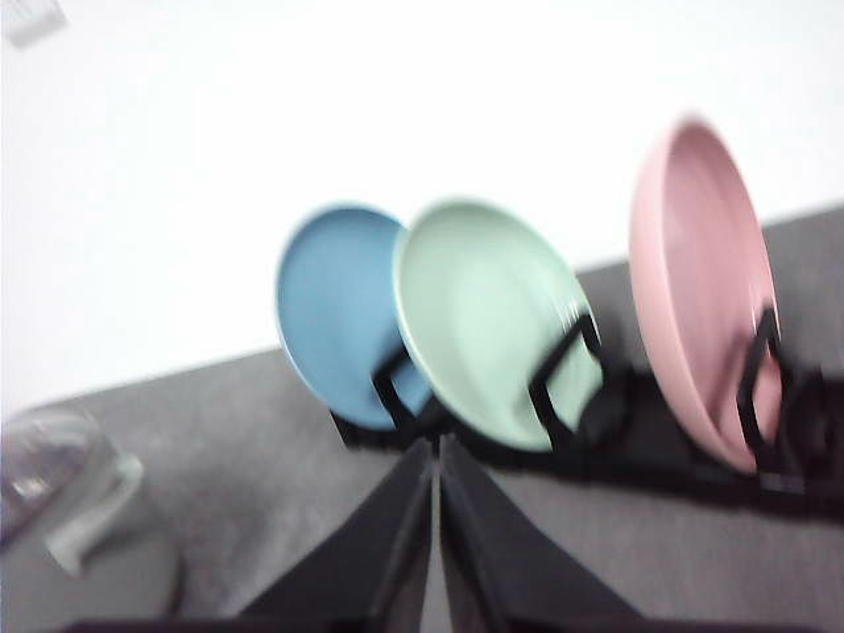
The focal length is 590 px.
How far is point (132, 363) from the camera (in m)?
0.935
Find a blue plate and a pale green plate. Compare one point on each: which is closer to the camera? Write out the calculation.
Blue plate: at (335, 303), depth ≈ 53.6 cm
Pale green plate: at (488, 297), depth ≈ 48.3 cm
Depths: 48.3 < 53.6
Closer: pale green plate
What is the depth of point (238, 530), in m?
0.492
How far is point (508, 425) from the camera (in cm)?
41.9
